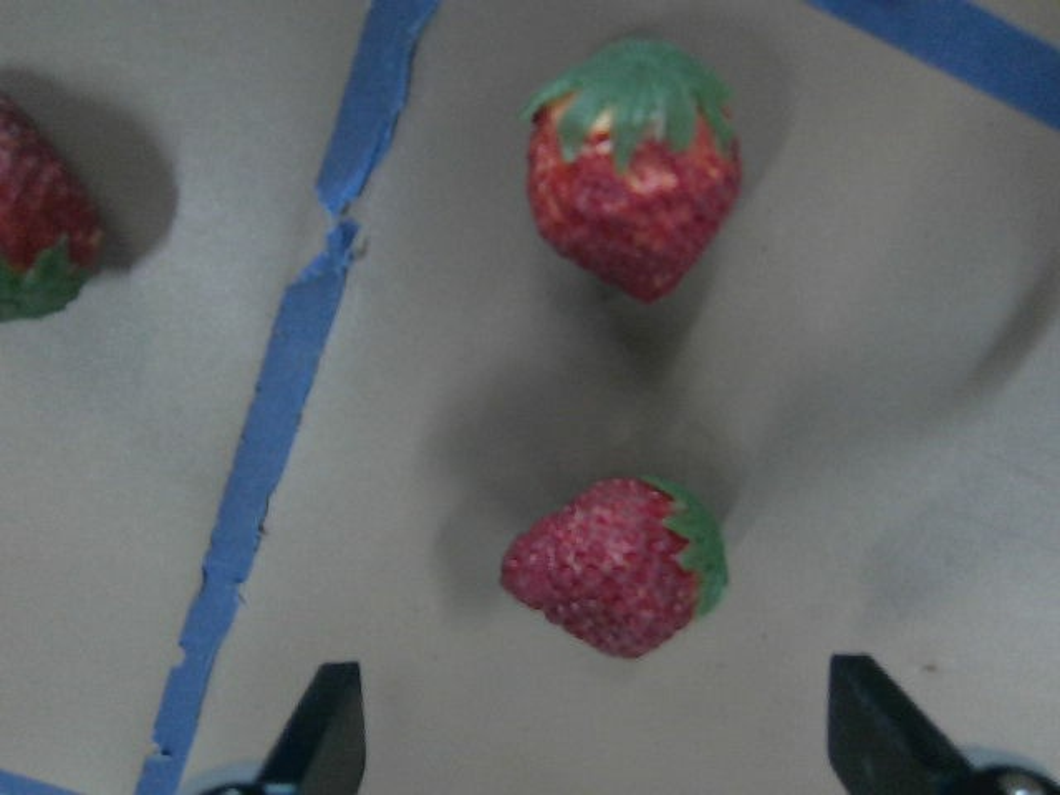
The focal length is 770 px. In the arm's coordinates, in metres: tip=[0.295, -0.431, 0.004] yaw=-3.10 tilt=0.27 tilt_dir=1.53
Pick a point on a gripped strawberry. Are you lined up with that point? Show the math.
Gripped strawberry: at (620, 567)
Where the gripper would land: (588, 648)
Gap right in the image ≈ 0.004 m
Gap up in the image ≈ 0.041 m
Image right, in the arm's axes = (cos(yaw), sin(yaw)) = (cos(-3.10), sin(-3.10)) = (-0.999, -0.042)
Image up, in the arm's axes = (-sin(yaw), cos(yaw)) = (0.042, -0.999)
Move = gap right × image right + gap up × image up = 0.004 × (-0.999, -0.042) + 0.041 × (0.042, -0.999) = (-0.002, -0.041) m
Target = tip + move = (0.295, -0.431) + (-0.002, -0.041) = (0.293, -0.472) m
Distance to move = √((-0.002)² + (-0.041)²) = 0.041 m
Lined up (within 0.02 m)? 0.041 ≥ 0.02, so no
